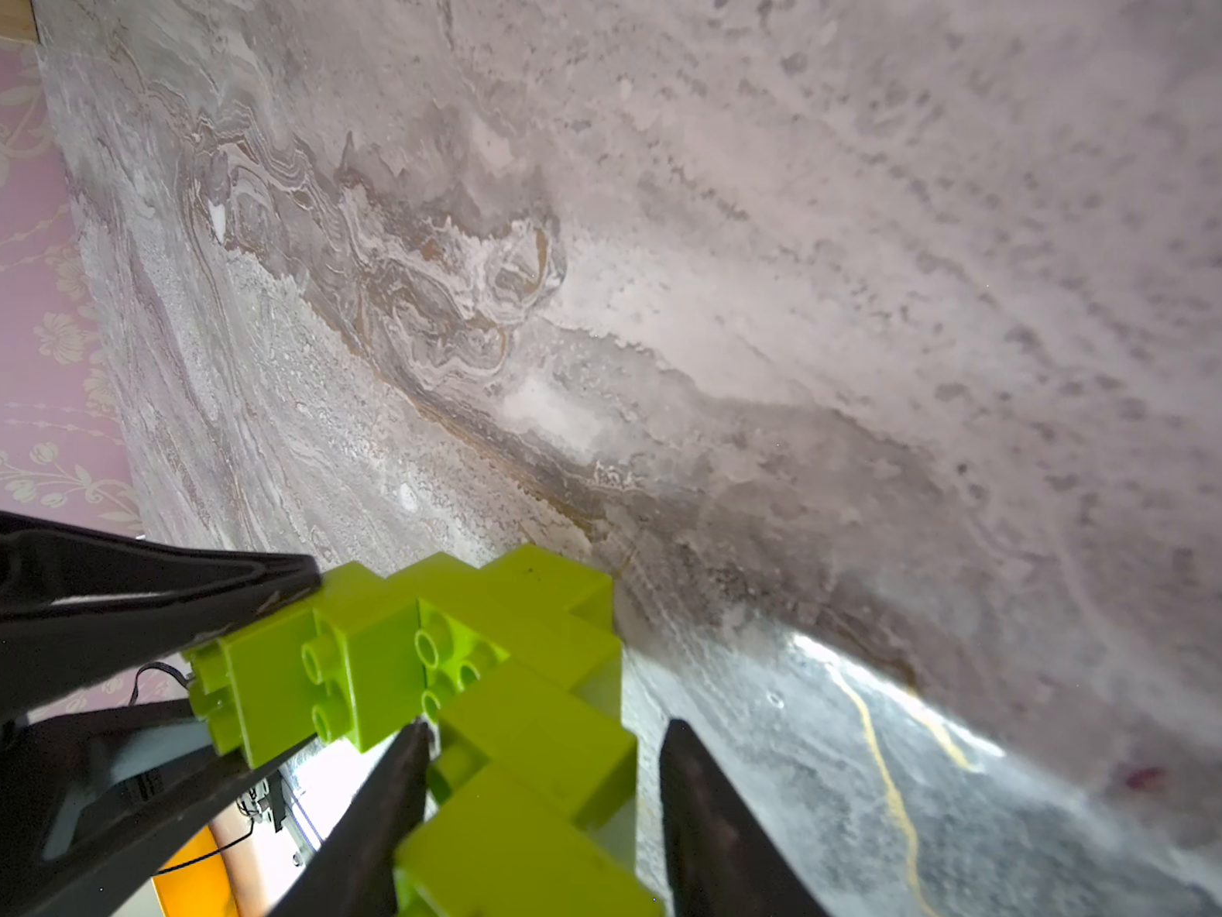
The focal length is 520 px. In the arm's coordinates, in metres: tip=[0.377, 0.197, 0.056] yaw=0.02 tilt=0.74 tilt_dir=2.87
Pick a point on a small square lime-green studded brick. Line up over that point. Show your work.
Small square lime-green studded brick: at (492, 866)
Where the gripper would land: (540, 752)
Offset right in the picture ≈ 0.010 m (as if seen from straight overhead; perspective puts the point's pixel left of the landing spot)
Offset up in the picture ≈ 0.005 m (as if seen from straight overhead; perspective puts the point's pixel below the landing spot)
Picture right, in the arm's axes = (cos(yaw), sin(yaw)) = (cos(0.02), sin(0.02)) = (1.000, 0.020)
Picture up, in the arm's axes = (-sin(yaw), cos(yaw)) = (-0.020, 1.000)
Move = offset right · picture right + offset up · picture up = 0.010 · (1.000, 0.020) + 0.005 · (-0.020, 1.000) = (0.010, 0.005) m
New position = tip + move = (0.377, 0.197) + (0.010, 0.005) = (0.387, 0.202) m
Length of the move = √(0.010² + 0.005²) = 0.011 m
Lined up to begin with (within 0.02 m)? 0.011 < 0.02, so yes
